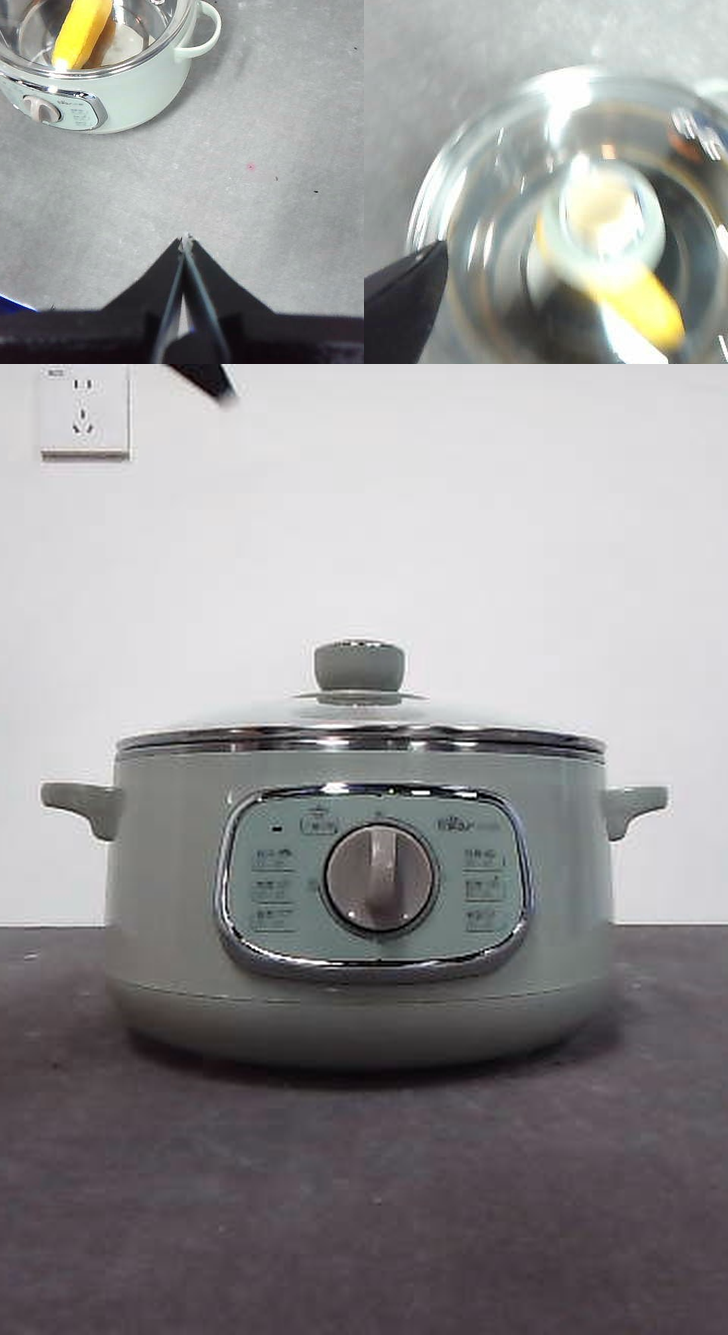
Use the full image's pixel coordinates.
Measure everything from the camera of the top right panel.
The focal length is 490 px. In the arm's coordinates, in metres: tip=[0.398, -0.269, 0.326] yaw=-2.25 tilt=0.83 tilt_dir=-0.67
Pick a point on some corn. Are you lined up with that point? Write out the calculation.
Corn: pixel (633, 301)
Going straight down, the gripper lands at: (620, 351)
Error right in the picture ≈ 0.010 m
Error up in the picture ≈ 0.030 m
Picture right, in the arm's axes = (cos(yaw), sin(yaw)) = (cos(-2.25), sin(-2.25)) = (-0.628, -0.778)
Picture up, in the arm's axes = (-sin(yaw), cos(yaw)) = (0.778, -0.628)
Move = error right · picture right + error up · picture up = 0.010 · (-0.628, -0.778) + 0.030 · (0.778, -0.628) = (0.017, -0.027) m
Target = tip + move = (0.398, -0.269) + (0.017, -0.027) = (0.415, -0.296) m
Distance to move = √(0.017² + (-0.027)²) = 0.032 m
Lined up (within 0.02 m)? 0.032 ≥ 0.02, so no
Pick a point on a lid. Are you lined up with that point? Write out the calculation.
Lid: pixel (475, 220)
Going straight down, the gripper lands at: (620, 351)
Error right in the picture ≈ -0.104 m
Error up in the picture ≈ 0.084 m
Picture right, in the arm's axes = (cos(yaw), sin(yaw)) = (cos(-2.25), sin(-2.25)) = (-0.628, -0.778)
Picture up, in the arm's axes = (-sin(yaw), cos(yaw)) = (0.778, -0.628)
Move = error right · picture right + error up · picture up = -0.104 · (-0.628, -0.778) + 0.084 · (0.778, -0.628) = (0.131, 0.028) m
Target = tip + move = (0.398, -0.269) + (0.131, 0.028) = (0.529, -0.241) m
Distance to move = √(0.131² + 0.028²) = 0.134 m
Lined up (within 0.02 m)? 0.134 ≥ 0.02, so no
